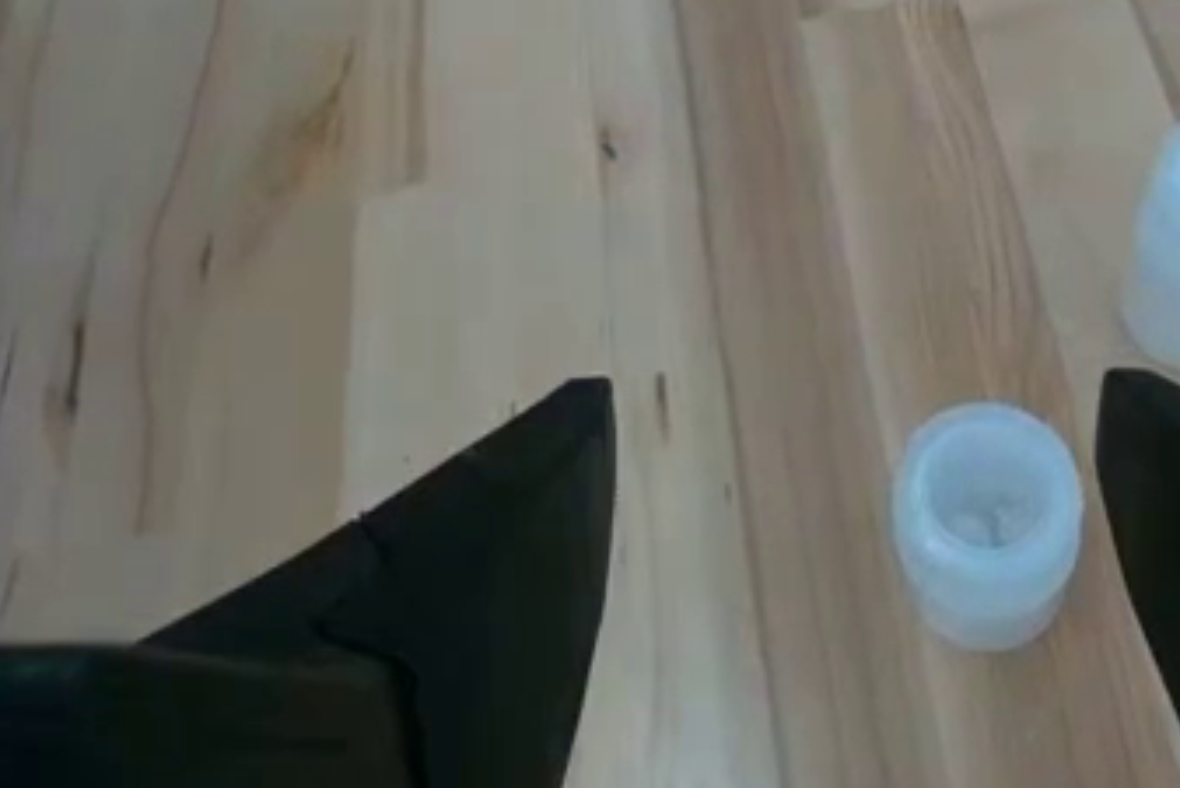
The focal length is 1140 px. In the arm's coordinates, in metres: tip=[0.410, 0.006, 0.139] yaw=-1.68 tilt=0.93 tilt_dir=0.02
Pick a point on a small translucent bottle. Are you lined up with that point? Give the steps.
Small translucent bottle: at (985, 523)
Where the gripper would land if lowered straight down: (928, 702)
Gap right in the image ≈ 0.014 m
Gap up in the image ≈ 0.018 m
Image right, in the arm's axes = (cos(yaw), sin(yaw)) = (cos(-1.68), sin(-1.68)) = (-0.109, -0.994)
Image up, in the arm's axes = (-sin(yaw), cos(yaw)) = (0.994, -0.109)
Move = gap right × image right + gap up × image up = 0.014 × (-0.109, -0.994) + 0.018 × (0.994, -0.109) = (0.016, -0.016) m
Target = tip + move = (0.410, 0.006) + (0.016, -0.016) = (0.426, -0.010) m
Length of the move = √(0.016² + (-0.016)²) = 0.023 m
Lined up (within 0.02 m)? 0.023 ≥ 0.02, so no
